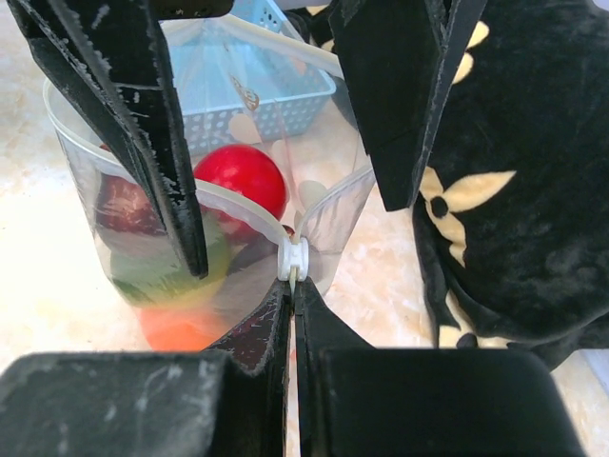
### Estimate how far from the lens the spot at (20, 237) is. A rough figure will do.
34 centimeters

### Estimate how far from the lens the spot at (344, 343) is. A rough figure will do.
8 centimeters

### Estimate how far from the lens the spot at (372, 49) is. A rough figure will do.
12 centimeters

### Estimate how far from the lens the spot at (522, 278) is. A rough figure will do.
40 centimeters

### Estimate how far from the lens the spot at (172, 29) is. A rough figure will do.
21 centimeters

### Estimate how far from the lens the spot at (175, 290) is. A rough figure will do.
20 centimeters

